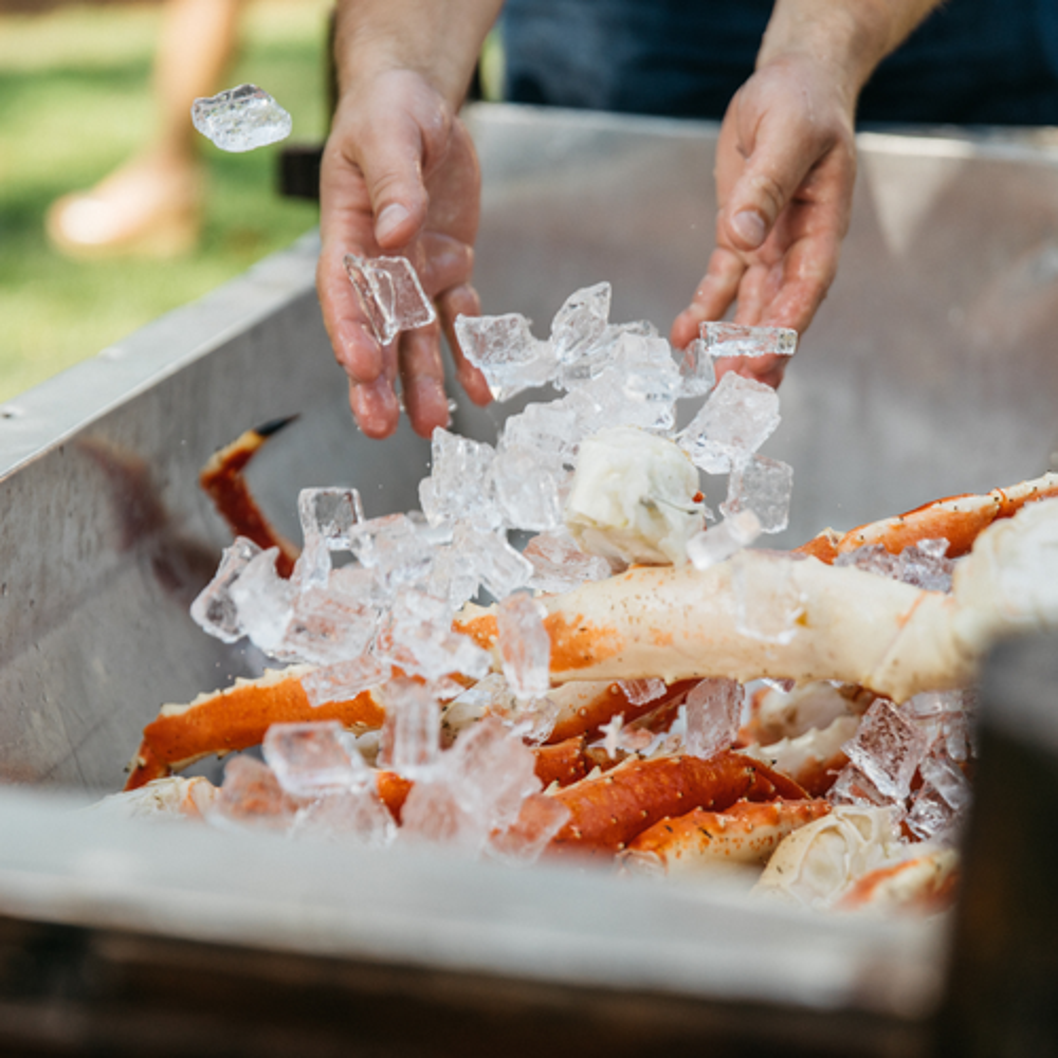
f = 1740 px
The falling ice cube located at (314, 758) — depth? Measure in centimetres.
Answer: The depth is 65.0 cm.
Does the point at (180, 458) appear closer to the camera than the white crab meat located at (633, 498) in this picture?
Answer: No
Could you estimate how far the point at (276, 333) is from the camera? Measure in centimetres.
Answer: Estimated at 101.4 cm.
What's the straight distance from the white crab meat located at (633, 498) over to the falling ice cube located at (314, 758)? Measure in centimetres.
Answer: Estimated: 16.0 cm.
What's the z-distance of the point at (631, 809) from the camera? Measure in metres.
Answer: 0.720 m, roughly.
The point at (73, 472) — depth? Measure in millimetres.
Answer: Maybe 819 mm.
